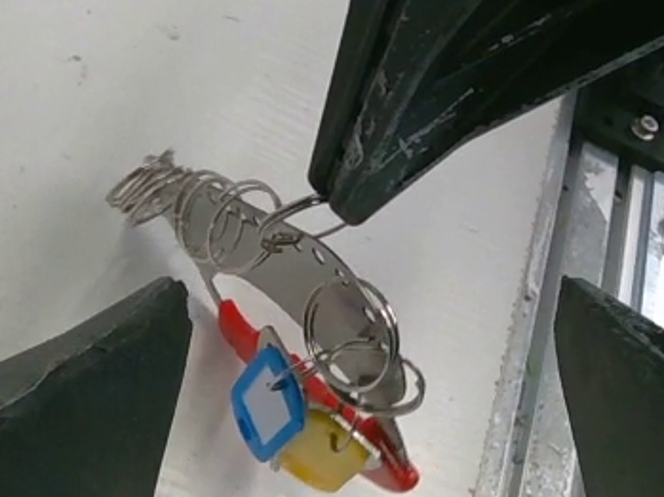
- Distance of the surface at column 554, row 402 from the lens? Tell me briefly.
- 31.2 cm, roughly.
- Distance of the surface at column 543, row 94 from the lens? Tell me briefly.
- 14.3 cm, roughly.
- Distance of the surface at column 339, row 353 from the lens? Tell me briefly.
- 16.9 cm, roughly.
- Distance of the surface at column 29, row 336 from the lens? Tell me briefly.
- 26.2 cm, roughly.
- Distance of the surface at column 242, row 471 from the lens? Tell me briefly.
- 26.4 cm, roughly.
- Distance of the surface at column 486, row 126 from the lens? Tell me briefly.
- 14.6 cm, roughly.
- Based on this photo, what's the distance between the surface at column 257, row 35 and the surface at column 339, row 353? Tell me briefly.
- Approximately 21.7 cm.
